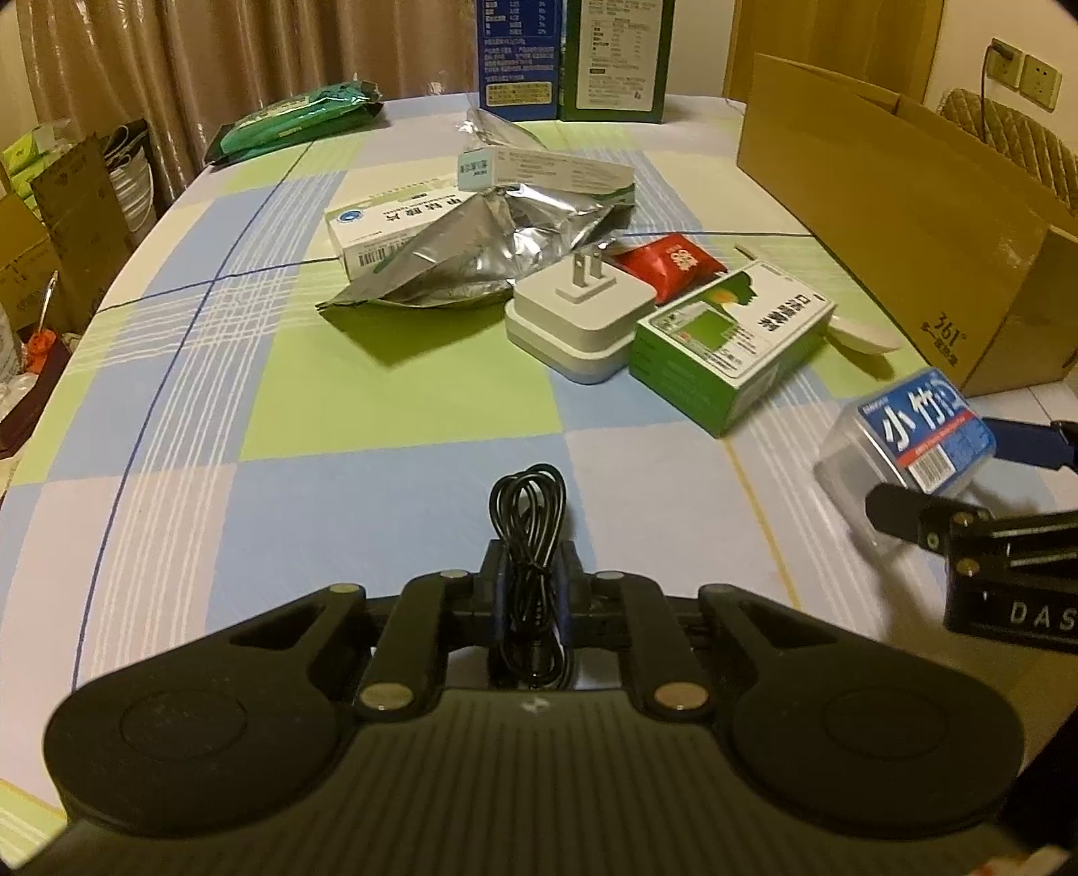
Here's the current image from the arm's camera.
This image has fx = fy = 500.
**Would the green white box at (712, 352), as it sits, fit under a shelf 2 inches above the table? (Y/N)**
Y.

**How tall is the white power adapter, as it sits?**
1.5 inches.

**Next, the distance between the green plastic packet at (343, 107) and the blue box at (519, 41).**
8.3 inches.

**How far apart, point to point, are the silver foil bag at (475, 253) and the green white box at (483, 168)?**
2.5 inches.

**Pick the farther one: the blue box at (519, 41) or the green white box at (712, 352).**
The blue box.

